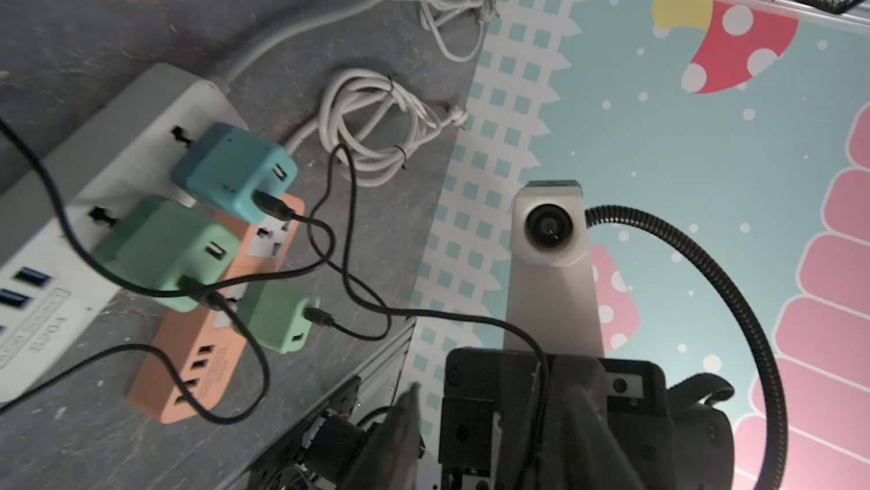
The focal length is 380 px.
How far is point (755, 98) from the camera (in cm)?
65.5
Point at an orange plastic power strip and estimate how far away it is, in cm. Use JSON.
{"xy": [205, 345], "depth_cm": 27.1}
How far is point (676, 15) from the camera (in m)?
0.682
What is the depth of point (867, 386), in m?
0.626
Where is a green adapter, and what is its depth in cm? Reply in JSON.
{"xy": [167, 242], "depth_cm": 18.1}
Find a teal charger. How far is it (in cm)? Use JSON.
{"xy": [232, 163], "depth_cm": 20.5}
